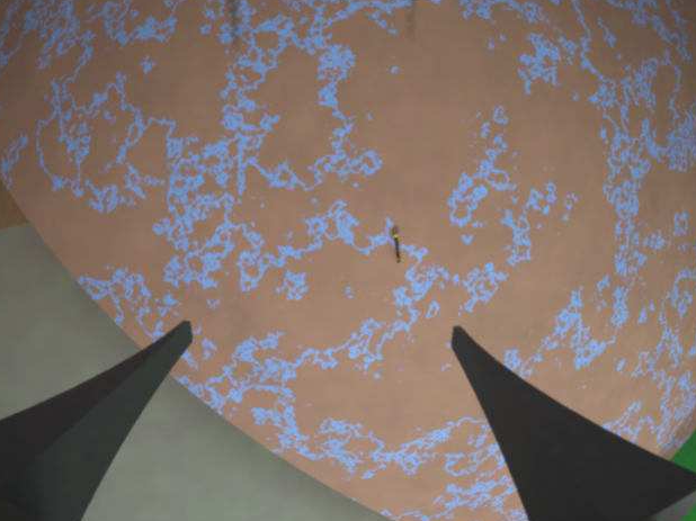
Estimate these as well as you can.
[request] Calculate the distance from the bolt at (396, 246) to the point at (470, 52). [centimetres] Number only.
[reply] 16.2
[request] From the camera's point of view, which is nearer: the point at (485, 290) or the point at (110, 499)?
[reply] point at (485, 290)
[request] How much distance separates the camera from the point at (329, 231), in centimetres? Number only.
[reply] 24.9
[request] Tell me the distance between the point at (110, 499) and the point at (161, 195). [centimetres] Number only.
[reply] 44.1
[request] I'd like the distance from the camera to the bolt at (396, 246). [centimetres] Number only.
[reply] 25.1
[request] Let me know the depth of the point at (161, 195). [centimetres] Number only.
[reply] 23.4
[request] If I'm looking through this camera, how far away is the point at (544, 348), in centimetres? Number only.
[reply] 28.5
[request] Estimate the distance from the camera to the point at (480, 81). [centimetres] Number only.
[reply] 22.9
